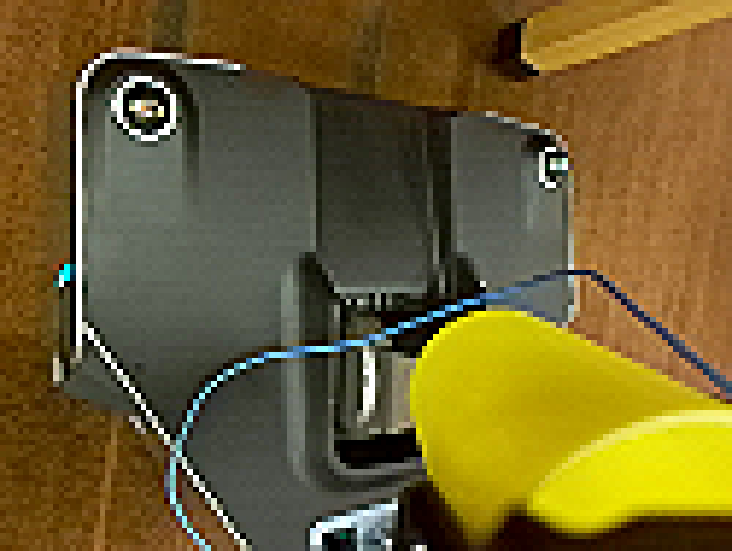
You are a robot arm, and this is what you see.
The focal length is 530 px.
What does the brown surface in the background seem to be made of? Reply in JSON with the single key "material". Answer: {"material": "wood"}
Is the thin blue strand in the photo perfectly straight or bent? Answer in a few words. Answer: It is bent.
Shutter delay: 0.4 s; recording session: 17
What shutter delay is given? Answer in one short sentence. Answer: The shutter delay is 0.4 s.
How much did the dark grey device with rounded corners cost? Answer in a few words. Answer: Can't tell from the photo.
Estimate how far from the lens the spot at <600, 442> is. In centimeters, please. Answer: 12.4
